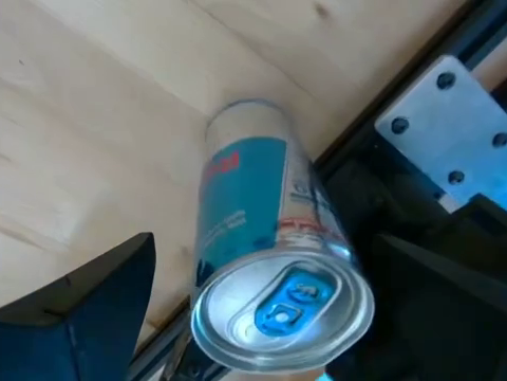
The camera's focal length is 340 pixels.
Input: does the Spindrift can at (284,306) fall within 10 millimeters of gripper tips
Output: no
